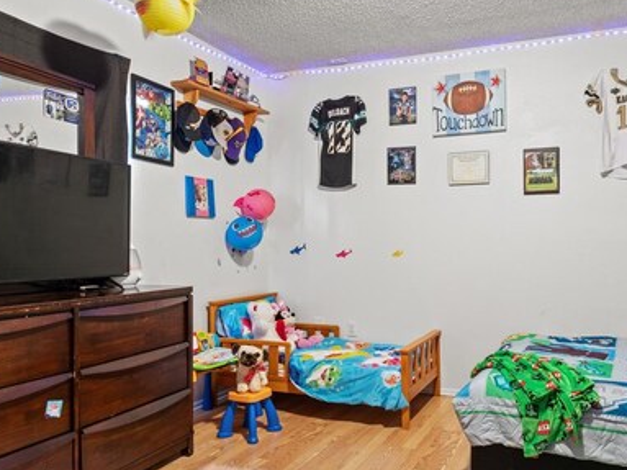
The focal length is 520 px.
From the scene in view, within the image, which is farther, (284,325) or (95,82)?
(284,325)

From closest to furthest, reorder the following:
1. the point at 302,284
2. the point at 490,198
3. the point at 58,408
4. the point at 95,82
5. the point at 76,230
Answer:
the point at 58,408
the point at 76,230
the point at 95,82
the point at 490,198
the point at 302,284

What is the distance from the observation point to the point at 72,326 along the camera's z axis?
7.78 ft

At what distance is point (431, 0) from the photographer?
126 inches

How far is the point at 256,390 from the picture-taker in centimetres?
328

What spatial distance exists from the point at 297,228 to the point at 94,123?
1886mm

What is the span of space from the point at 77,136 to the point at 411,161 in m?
2.30

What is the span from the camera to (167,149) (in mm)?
3711

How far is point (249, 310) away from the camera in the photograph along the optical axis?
4042mm

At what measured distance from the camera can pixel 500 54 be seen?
3837 mm

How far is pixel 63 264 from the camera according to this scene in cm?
263

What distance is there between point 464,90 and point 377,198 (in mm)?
1084

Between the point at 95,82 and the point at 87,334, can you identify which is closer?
the point at 87,334

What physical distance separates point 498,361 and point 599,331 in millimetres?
1451

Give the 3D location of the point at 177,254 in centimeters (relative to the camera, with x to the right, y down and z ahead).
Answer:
(-91, 14, 375)

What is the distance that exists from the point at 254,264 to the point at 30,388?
2434mm

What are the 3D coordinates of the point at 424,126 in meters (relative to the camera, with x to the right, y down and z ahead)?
(0.90, -0.86, 4.10)

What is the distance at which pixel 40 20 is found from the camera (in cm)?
299

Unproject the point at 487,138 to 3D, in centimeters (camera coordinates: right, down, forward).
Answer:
(133, -74, 386)

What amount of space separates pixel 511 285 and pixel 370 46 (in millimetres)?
2105

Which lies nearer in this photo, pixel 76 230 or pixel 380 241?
pixel 76 230

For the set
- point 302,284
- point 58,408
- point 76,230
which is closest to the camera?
point 58,408

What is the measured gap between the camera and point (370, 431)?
3.21 meters
